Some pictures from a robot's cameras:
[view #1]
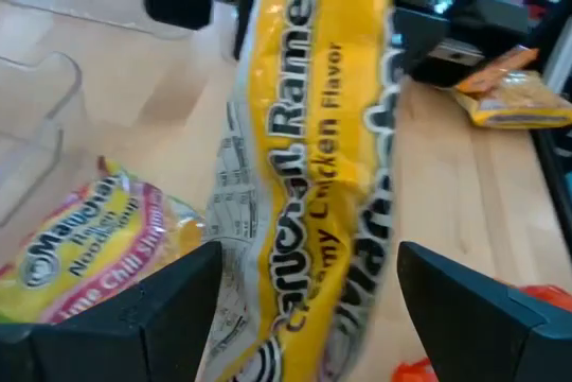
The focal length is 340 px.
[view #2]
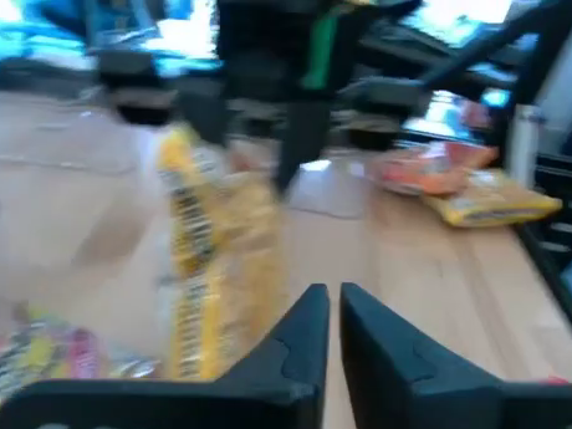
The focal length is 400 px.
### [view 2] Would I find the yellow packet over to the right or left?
Right

